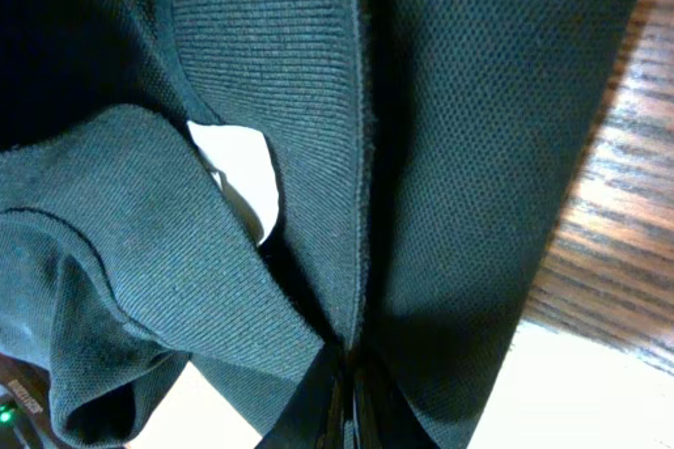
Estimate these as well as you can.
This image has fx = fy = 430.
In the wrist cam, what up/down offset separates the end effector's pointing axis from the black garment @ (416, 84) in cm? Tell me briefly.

Should be 6.1 cm up.

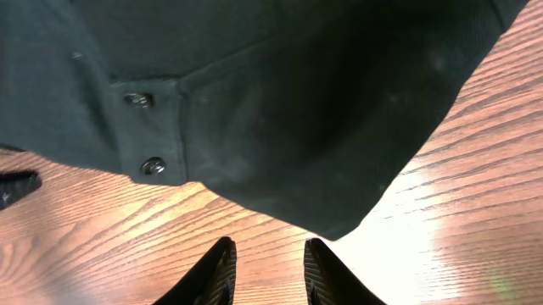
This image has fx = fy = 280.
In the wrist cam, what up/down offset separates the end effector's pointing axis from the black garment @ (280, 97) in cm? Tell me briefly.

Should be 3.9 cm up.

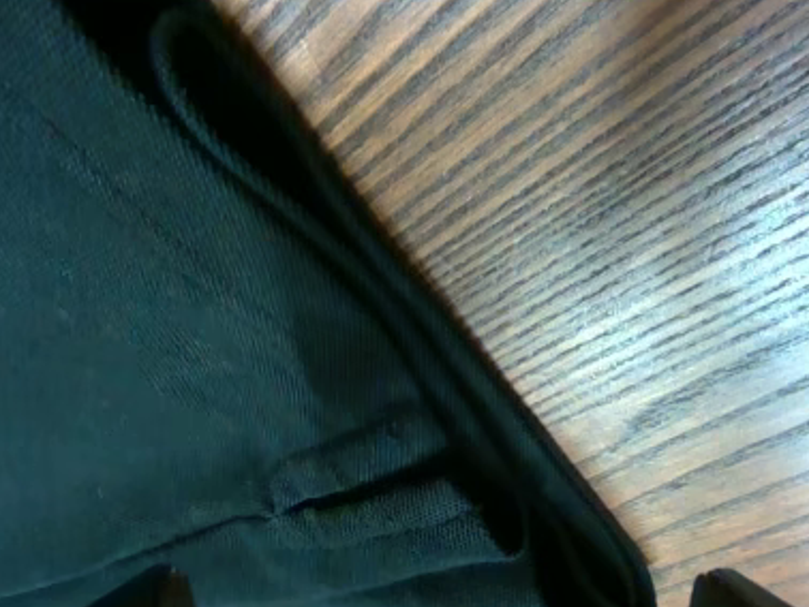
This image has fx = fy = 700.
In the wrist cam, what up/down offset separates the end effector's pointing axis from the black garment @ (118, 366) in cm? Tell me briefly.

Should be 1.0 cm up.

